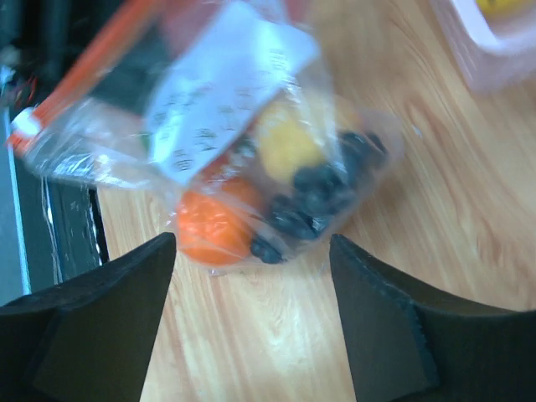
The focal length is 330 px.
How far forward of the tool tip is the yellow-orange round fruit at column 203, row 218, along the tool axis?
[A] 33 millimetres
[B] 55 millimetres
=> [B]
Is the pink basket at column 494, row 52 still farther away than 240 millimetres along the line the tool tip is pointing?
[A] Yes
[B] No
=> [B]
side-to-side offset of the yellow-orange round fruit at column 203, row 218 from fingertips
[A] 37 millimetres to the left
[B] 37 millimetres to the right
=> [A]
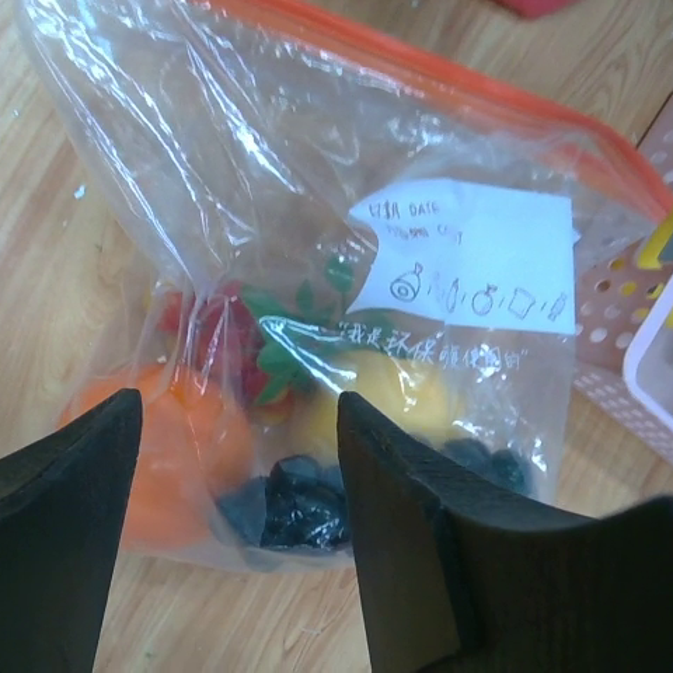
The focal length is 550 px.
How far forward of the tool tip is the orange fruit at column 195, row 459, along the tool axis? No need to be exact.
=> 19 millimetres.
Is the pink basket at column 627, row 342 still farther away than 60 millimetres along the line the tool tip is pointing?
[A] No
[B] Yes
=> [B]
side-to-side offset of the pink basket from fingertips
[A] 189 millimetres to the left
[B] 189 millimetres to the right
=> [B]
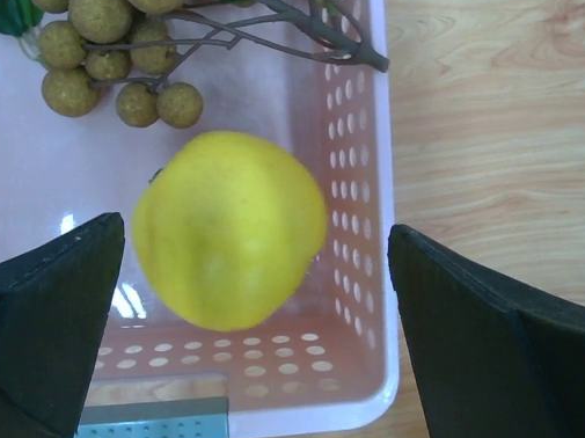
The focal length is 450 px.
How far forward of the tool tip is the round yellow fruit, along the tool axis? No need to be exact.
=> 14 millimetres.
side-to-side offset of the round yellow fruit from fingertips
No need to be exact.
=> 9 millimetres to the left.
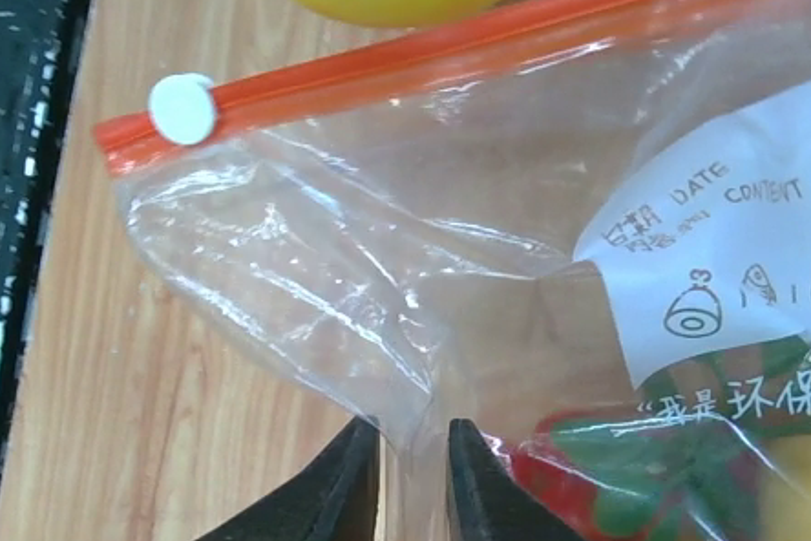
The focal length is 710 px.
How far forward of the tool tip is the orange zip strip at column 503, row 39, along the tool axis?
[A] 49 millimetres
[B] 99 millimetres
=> [B]
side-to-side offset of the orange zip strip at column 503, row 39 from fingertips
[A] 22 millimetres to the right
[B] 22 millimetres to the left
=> [A]
